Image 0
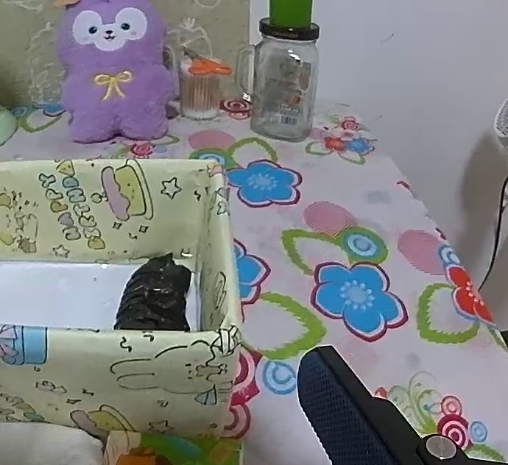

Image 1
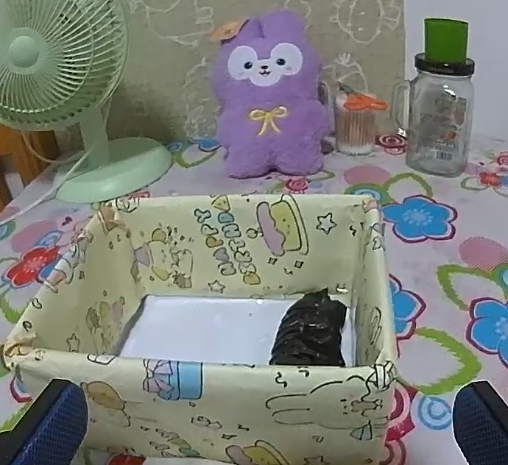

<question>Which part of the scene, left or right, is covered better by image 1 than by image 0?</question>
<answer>left</answer>
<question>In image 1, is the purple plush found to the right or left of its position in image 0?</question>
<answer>right</answer>
